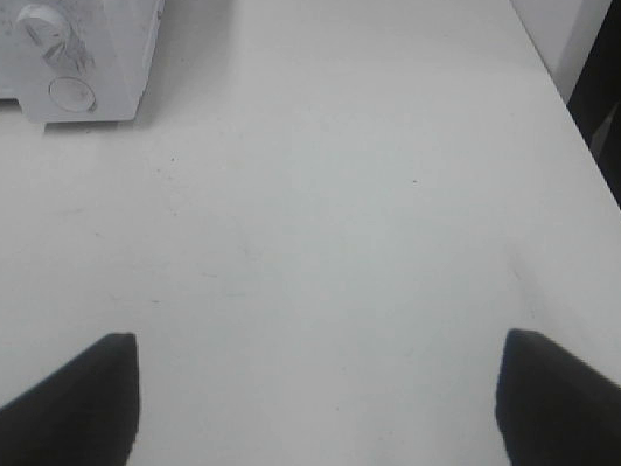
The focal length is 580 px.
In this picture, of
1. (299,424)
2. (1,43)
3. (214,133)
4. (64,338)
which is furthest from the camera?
(214,133)

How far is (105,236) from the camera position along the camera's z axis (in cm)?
45.7

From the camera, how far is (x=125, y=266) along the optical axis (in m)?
0.439

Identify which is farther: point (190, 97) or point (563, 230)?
point (190, 97)

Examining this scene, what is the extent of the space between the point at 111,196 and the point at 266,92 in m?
0.183

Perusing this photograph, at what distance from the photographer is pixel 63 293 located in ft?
1.393

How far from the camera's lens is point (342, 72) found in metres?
0.589

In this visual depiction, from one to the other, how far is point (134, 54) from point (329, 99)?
0.182 m

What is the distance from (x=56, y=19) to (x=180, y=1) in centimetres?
26.5

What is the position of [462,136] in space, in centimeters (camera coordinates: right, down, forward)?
(14.0, -8.9, 53.3)

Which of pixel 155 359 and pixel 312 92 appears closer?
pixel 155 359

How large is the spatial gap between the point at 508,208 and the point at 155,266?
285 mm

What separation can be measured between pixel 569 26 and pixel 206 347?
1.470 ft

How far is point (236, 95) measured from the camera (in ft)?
1.858

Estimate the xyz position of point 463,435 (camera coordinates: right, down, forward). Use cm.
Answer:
(9.4, 12.4, 36.1)

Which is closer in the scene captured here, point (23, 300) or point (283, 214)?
point (23, 300)

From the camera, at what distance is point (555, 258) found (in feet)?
1.464

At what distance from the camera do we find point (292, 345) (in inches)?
15.69

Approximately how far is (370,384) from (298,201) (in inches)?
6.58

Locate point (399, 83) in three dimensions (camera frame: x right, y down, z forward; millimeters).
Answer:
(89, -150, 580)

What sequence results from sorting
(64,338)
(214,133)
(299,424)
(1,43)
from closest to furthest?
(299,424) → (64,338) → (1,43) → (214,133)

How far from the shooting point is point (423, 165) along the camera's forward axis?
50.8cm

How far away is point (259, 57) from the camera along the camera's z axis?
604 mm
